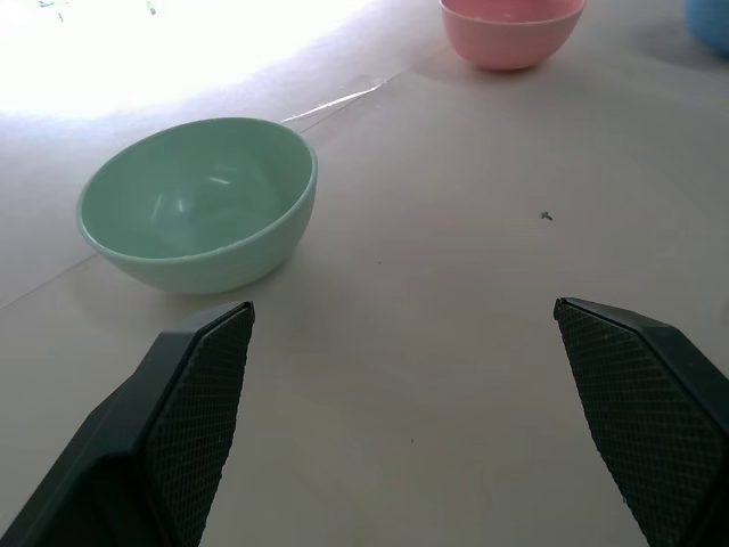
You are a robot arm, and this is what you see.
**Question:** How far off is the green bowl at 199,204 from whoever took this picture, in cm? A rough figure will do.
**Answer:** 29

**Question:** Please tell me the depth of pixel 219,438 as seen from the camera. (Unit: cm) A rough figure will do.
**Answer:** 8

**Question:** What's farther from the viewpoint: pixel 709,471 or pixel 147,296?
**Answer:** pixel 147,296

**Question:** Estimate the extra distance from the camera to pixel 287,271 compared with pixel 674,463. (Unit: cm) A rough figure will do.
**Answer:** 20

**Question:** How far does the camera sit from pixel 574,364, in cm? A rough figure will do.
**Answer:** 10

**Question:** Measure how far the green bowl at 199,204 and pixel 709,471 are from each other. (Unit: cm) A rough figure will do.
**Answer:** 28

